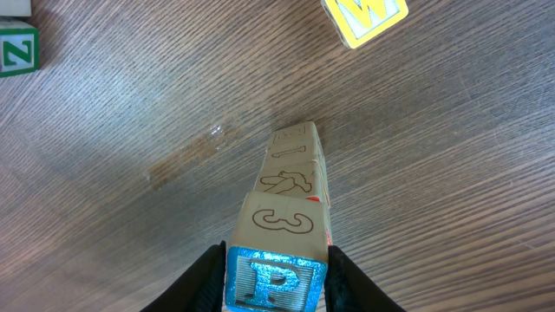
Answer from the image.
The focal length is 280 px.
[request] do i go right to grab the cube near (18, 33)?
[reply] No.
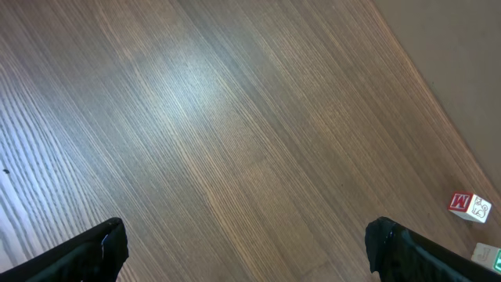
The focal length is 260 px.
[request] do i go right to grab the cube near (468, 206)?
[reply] Yes.
